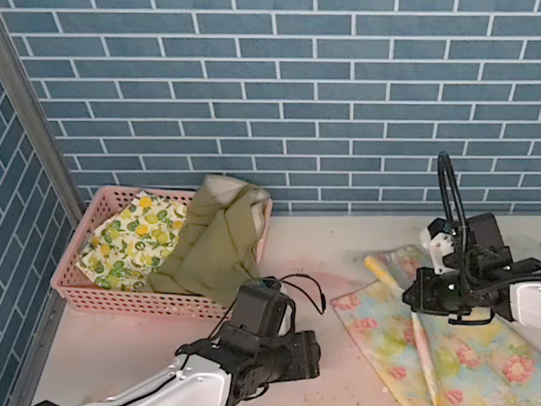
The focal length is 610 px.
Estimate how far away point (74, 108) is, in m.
1.084
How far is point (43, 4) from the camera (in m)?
0.934
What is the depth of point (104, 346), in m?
1.051
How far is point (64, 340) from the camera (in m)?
1.057
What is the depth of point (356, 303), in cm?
109.8
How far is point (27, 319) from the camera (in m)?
1.079
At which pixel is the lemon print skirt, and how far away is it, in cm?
(116, 242), 114.7 cm
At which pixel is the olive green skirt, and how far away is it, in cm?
(216, 251), 107.5 cm
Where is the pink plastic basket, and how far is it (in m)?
(170, 251), 1.147 m
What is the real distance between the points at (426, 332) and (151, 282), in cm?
46.8
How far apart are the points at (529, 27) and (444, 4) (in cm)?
14.6
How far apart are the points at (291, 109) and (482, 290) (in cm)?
52.7
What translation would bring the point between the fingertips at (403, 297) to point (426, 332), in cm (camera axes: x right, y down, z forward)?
3.9, 5.8, 0.6
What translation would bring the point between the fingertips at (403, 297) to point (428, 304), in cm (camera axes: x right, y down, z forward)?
2.7, 0.5, -10.2
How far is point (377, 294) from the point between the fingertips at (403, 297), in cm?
11.4
